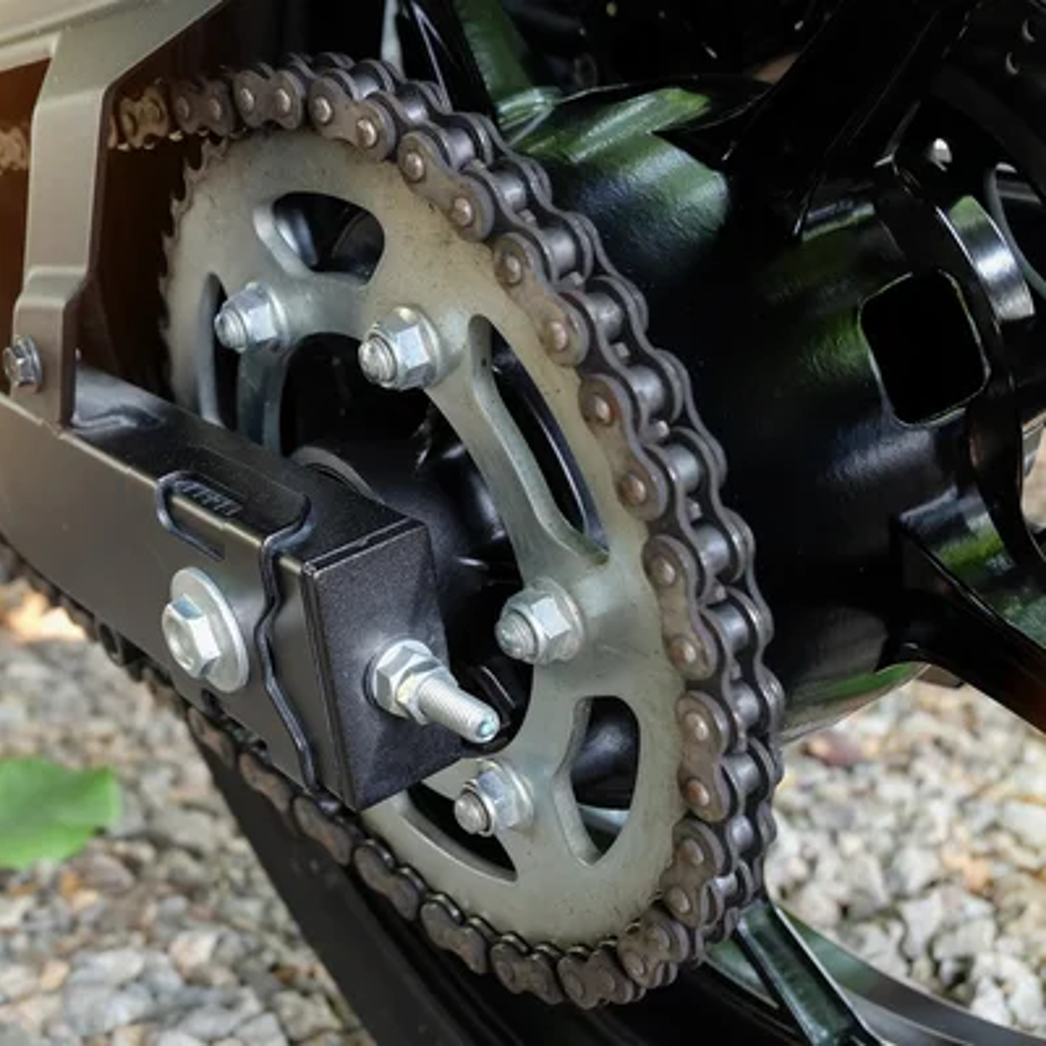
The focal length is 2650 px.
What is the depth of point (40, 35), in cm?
63.9
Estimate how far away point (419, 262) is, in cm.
57.4
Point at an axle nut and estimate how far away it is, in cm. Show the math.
Pixel: (205, 634)
Edges: (179, 573), (231, 691)
Apparent span = sqrt((231 - 179)^2 + (691 - 573)^2) = 129 px
Real span ≈ 2.9 cm
Distance = focal length * real span / apparent span = 2650 * 2.9 / 129 = 59.6 cm
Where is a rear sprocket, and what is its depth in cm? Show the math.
Pixel: (503, 511)
Edges: (299, 64), (699, 950)
Apparent span = sqrt((699 - 299)^2 + (950 - 64)^2) = 972 px
Real span ≈ 21.3 cm
Distance = focal length * real span / apparent span = 2650 * 21.3 / 972 = 58.1 cm
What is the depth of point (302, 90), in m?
0.584
